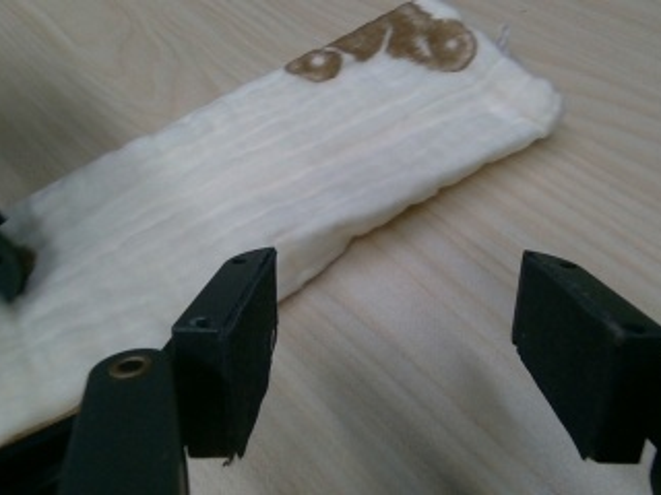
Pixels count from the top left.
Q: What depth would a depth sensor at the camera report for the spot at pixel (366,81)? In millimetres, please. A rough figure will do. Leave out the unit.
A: 183
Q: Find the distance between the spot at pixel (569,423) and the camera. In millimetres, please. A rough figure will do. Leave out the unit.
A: 75
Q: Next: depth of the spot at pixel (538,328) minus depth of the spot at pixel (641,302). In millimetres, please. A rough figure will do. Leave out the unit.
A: -41
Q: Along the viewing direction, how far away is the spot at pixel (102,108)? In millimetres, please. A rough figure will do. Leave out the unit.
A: 189
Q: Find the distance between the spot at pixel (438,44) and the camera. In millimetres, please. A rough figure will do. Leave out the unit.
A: 184
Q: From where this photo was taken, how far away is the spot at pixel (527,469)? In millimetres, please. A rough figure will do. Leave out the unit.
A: 108
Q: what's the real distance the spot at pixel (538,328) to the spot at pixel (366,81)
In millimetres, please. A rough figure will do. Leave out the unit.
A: 131
